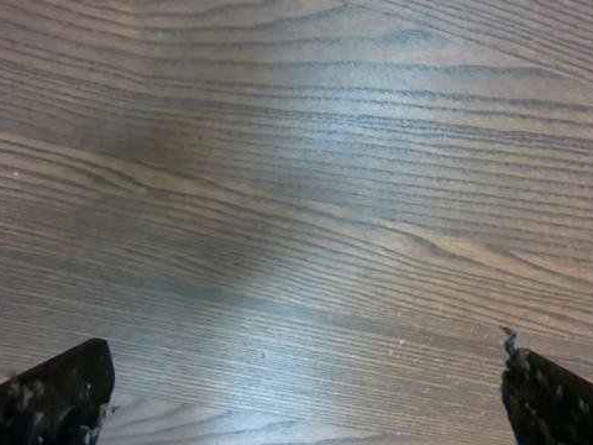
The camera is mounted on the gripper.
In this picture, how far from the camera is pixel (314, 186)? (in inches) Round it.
Roughly 10 in from the viewpoint.
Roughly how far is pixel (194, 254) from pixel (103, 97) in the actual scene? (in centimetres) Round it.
About 11 cm, straight-line.
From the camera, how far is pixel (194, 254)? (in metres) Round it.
0.26 m, roughly.
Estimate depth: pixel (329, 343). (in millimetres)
Maybe 285 mm.
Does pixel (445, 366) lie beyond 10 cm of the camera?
Yes.
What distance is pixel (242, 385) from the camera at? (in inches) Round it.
It's roughly 11 in from the lens.
